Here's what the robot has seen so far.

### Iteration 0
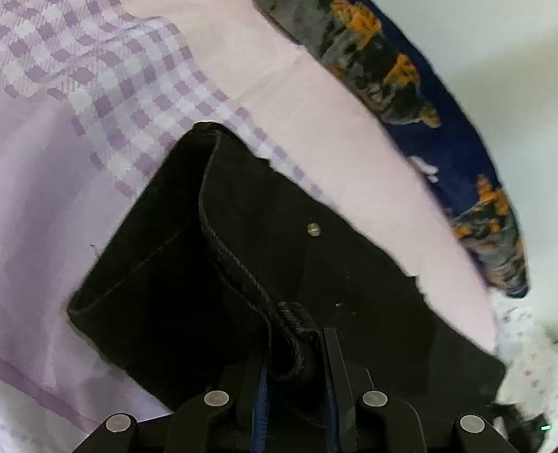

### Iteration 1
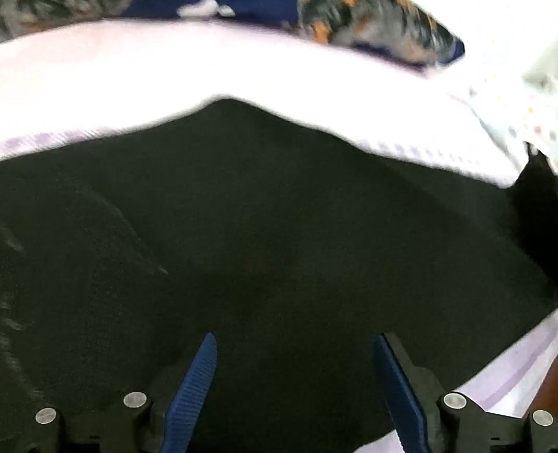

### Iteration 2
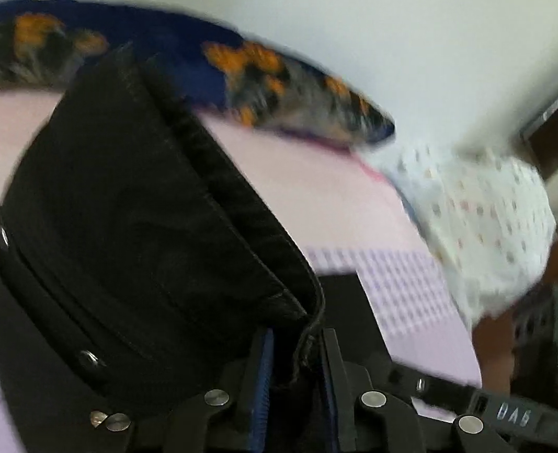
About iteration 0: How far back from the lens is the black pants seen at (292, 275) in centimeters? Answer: Approximately 23 centimeters.
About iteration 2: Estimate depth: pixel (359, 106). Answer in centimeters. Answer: Approximately 59 centimeters.
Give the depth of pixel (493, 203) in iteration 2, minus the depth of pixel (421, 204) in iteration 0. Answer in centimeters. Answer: 42 centimeters.
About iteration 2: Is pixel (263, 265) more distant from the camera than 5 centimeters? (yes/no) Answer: Yes.
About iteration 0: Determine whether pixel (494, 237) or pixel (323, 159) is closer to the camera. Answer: Pixel (323, 159).
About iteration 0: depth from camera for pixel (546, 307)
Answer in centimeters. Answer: Approximately 85 centimeters.
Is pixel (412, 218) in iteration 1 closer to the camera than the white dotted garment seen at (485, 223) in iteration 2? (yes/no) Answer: Yes.
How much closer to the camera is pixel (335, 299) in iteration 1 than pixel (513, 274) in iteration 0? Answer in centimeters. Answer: 45 centimeters.
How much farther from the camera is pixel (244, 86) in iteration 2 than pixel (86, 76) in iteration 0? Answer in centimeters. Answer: 28 centimeters.
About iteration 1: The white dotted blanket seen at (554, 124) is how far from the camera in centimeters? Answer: Approximately 71 centimeters.
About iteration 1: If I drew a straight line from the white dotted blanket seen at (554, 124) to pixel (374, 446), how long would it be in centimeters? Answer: Approximately 111 centimeters.
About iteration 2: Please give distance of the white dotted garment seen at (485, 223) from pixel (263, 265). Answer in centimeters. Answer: Approximately 102 centimeters.
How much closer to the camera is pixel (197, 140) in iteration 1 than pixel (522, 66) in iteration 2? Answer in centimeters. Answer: 55 centimeters.
